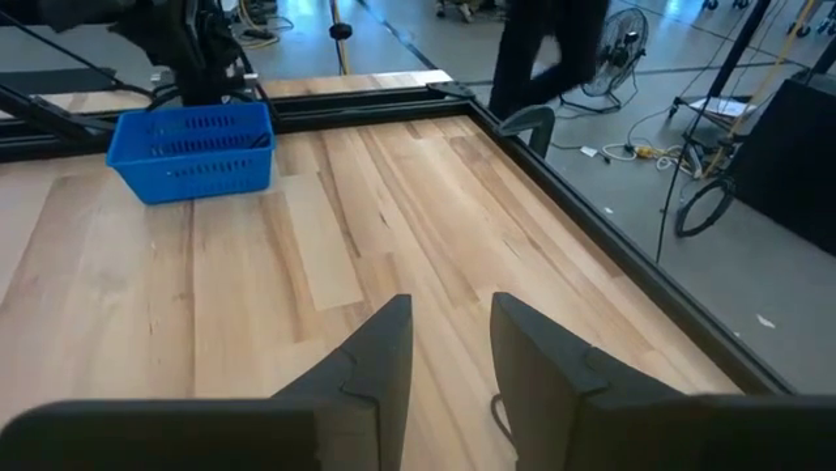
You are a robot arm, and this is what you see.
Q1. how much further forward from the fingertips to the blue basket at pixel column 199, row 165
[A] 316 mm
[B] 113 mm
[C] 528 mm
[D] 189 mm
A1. A

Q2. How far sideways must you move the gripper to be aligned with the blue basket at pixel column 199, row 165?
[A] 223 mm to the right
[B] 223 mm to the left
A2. B

